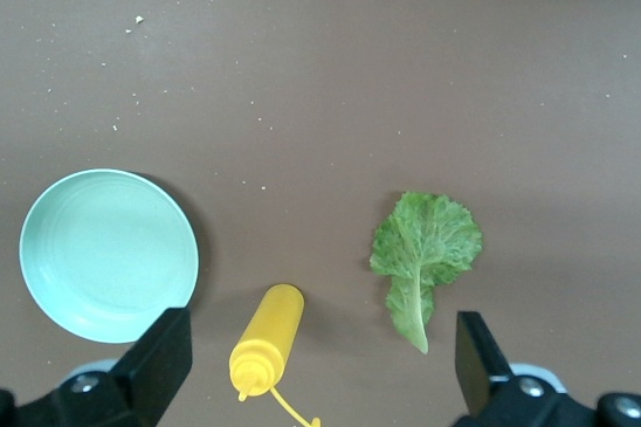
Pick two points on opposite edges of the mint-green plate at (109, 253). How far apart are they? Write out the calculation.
Physical size ≈ 19.4 cm
Edges: (36, 302), (176, 204)
Size in the image = √((176 − 36)² + (302 − 204)²) = 171 px
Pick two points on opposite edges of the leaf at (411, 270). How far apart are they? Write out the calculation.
Physical size ≈ 14.1 cm
Edges: (390, 311), (449, 199)
Size in the image = √((449 − 390)² + (311 − 199)²) = 127 px
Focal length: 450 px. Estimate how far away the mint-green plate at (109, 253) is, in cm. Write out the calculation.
Distance = focal length × physical size ÷ size in the image = 450 × 19.4 ÷ 171 = 51.1 cm
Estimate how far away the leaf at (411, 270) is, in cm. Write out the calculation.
Distance = focal length × physical size ÷ size in the image = 450 × 14.1 ÷ 127 = 50.0 cm
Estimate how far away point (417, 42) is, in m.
0.489
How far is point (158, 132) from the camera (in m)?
0.504
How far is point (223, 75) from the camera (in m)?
0.495
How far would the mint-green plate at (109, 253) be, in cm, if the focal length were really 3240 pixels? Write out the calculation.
Distance = focal length × physical size ÷ size in the image = 3240 × 19.4 ÷ 171 = 367.6 cm
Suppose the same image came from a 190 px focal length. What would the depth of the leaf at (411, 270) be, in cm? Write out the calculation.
Distance = focal length × physical size ÷ size in the image = 190 × 14.1 ÷ 127 = 21.1 cm
